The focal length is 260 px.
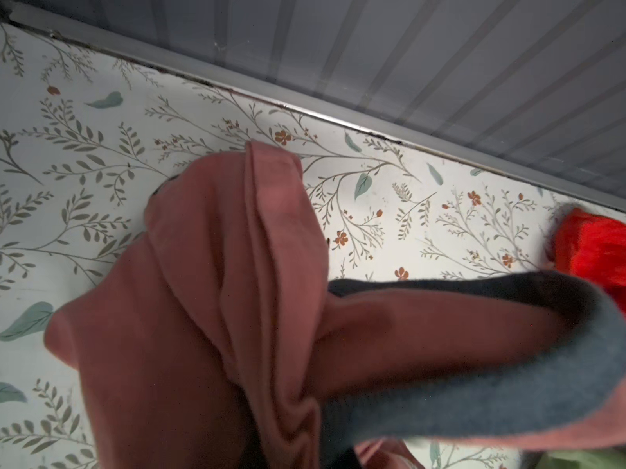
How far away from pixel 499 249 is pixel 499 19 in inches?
8.42

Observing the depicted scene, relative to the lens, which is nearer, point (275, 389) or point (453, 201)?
point (275, 389)

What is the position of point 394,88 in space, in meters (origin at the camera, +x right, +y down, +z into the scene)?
(0.090, -0.153, 0.303)

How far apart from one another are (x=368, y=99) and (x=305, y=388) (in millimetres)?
313

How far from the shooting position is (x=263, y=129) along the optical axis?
0.838 feet

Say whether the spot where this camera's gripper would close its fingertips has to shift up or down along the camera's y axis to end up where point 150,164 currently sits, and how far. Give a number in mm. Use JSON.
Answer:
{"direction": "up", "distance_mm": 105}

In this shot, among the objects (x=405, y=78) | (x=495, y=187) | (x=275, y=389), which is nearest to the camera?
(x=275, y=389)

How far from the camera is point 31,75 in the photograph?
0.642 feet

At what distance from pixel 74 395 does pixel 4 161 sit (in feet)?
0.536

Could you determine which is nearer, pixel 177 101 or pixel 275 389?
pixel 275 389

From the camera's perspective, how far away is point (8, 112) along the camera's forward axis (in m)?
0.184

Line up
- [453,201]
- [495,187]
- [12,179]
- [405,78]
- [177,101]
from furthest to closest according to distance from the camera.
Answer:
[495,187], [453,201], [405,78], [177,101], [12,179]

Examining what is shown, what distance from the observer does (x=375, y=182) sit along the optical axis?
28.5 cm

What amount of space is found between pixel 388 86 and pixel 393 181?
0.330ft

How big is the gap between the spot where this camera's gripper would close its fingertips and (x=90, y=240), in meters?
0.185

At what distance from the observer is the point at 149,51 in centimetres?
25.6

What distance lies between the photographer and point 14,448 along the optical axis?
0.143m

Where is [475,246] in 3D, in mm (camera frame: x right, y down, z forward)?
(180, 13, 308)

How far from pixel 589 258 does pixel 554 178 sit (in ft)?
0.495

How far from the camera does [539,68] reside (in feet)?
0.897

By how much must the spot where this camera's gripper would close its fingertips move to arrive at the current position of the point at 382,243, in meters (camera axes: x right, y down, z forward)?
(0.075, -0.043, 0.174)

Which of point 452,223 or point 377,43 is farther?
point 452,223

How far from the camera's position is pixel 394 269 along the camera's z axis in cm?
26.5

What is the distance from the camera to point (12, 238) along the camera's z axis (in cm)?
16.6

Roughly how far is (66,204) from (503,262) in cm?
42.3

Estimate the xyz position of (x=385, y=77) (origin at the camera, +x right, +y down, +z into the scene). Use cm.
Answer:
(7.7, -15.8, 29.0)

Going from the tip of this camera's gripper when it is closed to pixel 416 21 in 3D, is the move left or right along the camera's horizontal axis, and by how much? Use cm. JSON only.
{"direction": "right", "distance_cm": 9.7}
